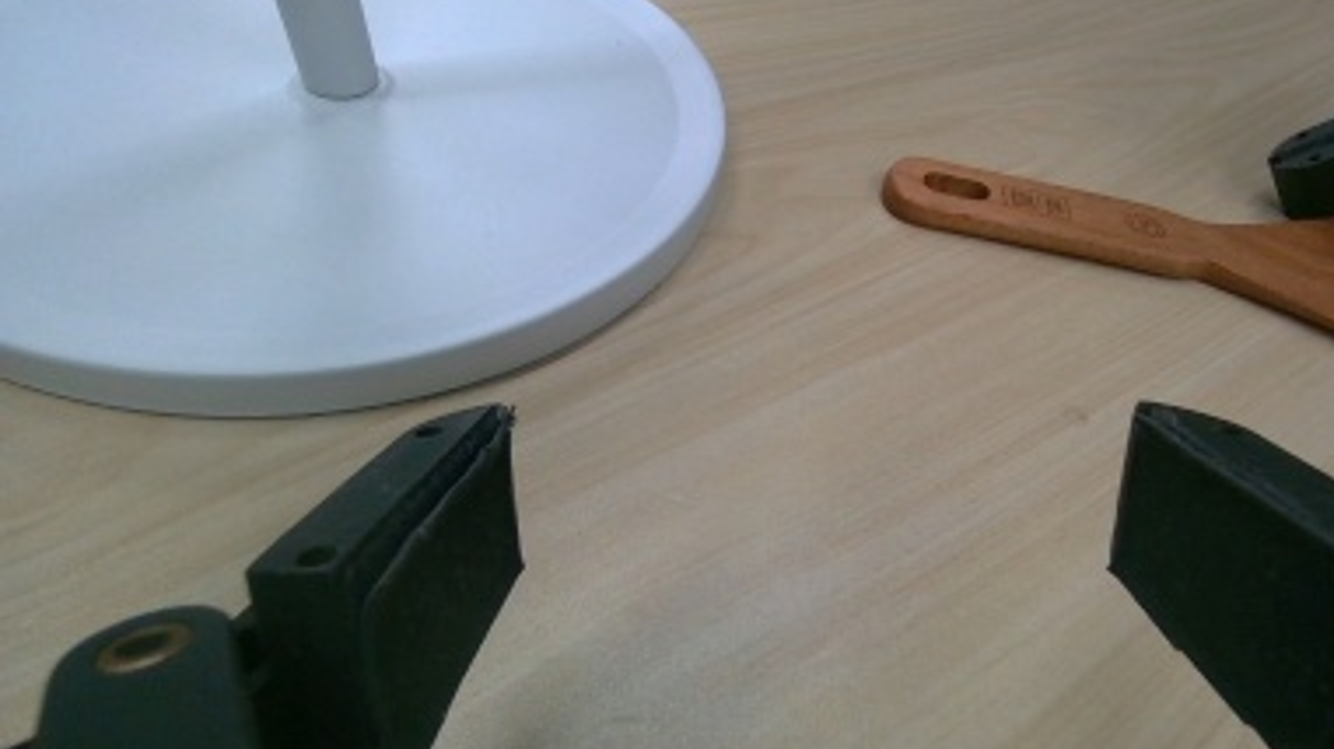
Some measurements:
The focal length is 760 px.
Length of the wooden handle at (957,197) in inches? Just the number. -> 3.9
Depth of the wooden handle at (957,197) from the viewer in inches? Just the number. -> 8.7
